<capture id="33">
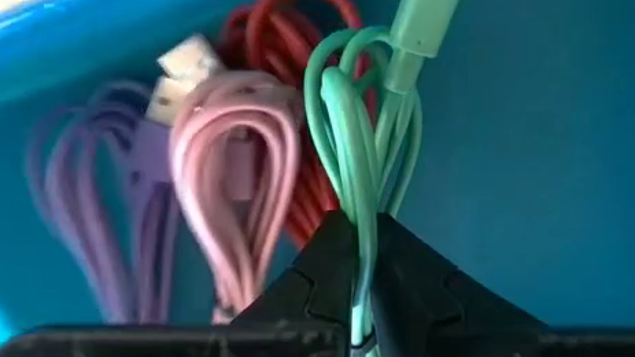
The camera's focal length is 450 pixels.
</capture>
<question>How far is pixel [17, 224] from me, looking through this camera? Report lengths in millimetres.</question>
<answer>145 millimeters.</answer>
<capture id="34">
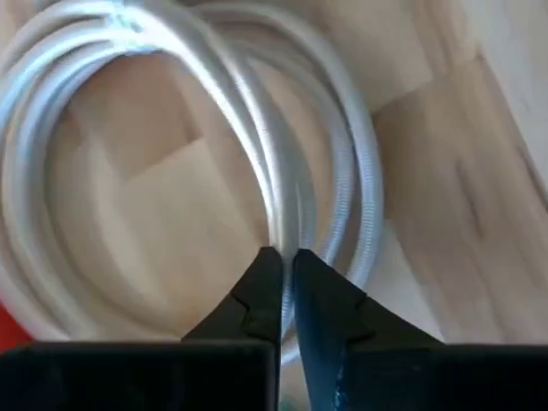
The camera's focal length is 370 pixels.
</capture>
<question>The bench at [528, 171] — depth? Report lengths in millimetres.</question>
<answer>109 millimeters.</answer>
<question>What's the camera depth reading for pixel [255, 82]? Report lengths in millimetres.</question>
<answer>110 millimeters.</answer>
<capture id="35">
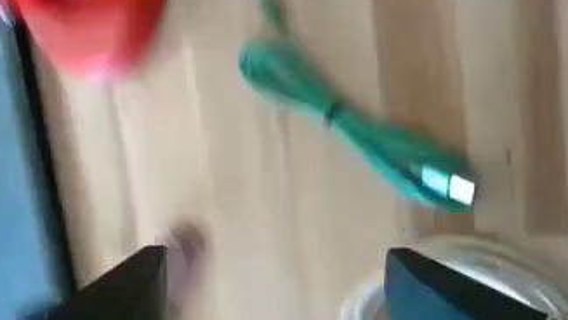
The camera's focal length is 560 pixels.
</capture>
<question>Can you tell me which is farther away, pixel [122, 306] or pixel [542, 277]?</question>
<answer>Pixel [542, 277].</answer>
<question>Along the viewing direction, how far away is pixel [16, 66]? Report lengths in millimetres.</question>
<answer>492 millimeters.</answer>
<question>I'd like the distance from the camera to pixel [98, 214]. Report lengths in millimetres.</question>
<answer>483 millimeters.</answer>
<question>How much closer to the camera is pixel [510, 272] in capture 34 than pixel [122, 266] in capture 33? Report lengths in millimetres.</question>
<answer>24 millimeters.</answer>
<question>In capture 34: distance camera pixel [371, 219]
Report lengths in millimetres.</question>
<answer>116 millimeters.</answer>
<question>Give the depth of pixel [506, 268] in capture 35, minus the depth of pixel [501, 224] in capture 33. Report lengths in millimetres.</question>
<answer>156 millimeters.</answer>
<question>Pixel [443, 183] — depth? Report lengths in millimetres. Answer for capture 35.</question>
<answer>299 millimeters.</answer>
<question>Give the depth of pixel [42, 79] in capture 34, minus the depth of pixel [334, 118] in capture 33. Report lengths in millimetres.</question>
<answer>33 millimeters.</answer>
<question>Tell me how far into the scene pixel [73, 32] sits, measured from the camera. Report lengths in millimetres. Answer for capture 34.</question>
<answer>120 millimeters.</answer>
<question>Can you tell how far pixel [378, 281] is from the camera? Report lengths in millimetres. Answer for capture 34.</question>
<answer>124 millimeters.</answer>
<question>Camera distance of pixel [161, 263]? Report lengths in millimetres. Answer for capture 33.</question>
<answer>142 millimeters.</answer>
